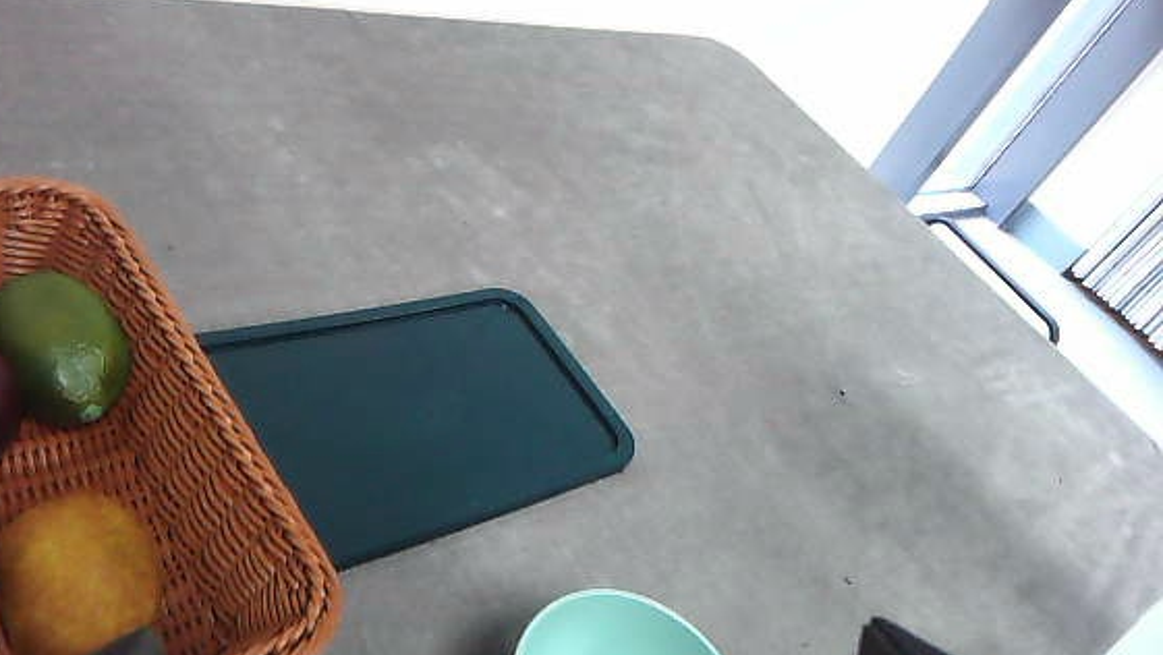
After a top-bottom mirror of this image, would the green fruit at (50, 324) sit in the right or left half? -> Left.
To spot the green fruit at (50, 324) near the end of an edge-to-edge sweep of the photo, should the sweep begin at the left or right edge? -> Right.
